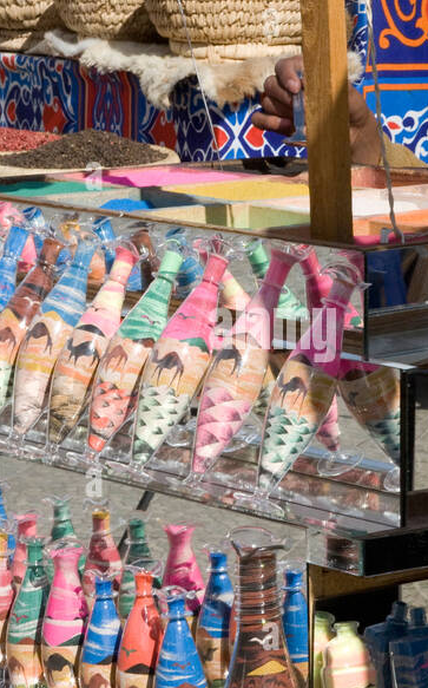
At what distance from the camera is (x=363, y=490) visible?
159cm

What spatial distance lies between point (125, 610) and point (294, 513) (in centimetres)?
29

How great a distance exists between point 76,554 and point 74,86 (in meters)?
3.59

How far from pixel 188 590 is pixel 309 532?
0.92 ft

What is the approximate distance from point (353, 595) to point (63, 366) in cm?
39

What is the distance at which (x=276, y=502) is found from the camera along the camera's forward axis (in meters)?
1.65

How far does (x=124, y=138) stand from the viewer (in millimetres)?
4577

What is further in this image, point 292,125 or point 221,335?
point 292,125

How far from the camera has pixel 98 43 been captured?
16.9 ft

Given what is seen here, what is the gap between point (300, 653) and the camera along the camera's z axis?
1637 millimetres

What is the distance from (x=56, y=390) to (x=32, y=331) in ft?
0.27

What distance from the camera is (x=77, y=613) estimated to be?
74.8 inches

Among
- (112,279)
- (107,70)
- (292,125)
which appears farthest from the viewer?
(107,70)

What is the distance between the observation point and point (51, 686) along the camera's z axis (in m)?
1.88

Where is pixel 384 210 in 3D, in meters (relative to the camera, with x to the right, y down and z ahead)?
(0.17, -0.13, 1.87)

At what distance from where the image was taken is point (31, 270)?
6.73 ft

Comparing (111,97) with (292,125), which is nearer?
(292,125)

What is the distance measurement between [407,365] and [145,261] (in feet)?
1.52

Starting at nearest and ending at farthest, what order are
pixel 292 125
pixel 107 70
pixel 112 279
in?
pixel 112 279 < pixel 292 125 < pixel 107 70

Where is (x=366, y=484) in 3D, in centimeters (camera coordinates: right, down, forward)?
(13, 12, 159)

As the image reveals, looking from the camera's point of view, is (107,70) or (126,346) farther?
(107,70)

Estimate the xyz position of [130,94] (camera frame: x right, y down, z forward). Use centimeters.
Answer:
(-23, -68, 510)

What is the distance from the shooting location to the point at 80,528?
3.23 meters
